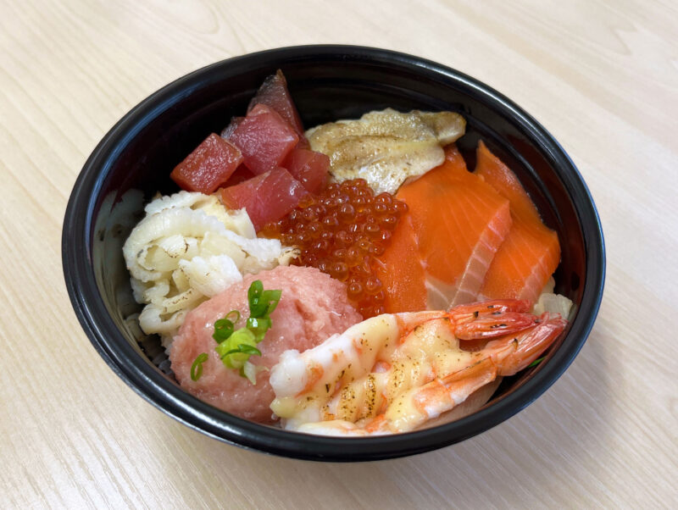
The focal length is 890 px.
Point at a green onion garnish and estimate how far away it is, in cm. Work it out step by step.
Location: (242, 336)
Edges: (197, 379), (270, 291)
Size in the image = sqrt((270 - 197)^2 + (379 - 291)^2) = 114 px
Real size ≈ 3.3 cm
Distance = focal length * real size / size in the image = 890 * 3.3 / 114 = 25.8 cm
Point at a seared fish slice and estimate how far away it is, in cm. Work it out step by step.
Location: (386, 146)
Edges: (313, 149), (464, 132)
Size in the image = sqrt((464 - 313)^2 + (149 - 132)^2) = 152 px
Real size ≈ 5.4 cm
Distance = focal length * real size / size in the image = 890 * 5.4 / 152 = 31.6 cm
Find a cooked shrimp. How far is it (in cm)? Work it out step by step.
Location: (405, 366)
Edges: (273, 407), (565, 323)
Size in the image = sqrt((565 - 273)^2 + (407 - 323)^2) = 304 px
Real size ≈ 8.8 cm
Distance = focal length * real size / size in the image = 890 * 8.8 / 304 = 25.8 cm
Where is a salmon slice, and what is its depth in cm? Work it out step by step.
Location: (442, 239)
Edges: (407, 310), (475, 174)
Size in the image = sqrt((475 - 407)^2 + (310 - 174)^2) = 152 px
Real size ≈ 5.1 cm
Distance = focal length * real size / size in the image = 890 * 5.1 / 152 = 29.9 cm
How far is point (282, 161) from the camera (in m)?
0.307
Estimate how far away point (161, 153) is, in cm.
29.8
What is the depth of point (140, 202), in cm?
29.6
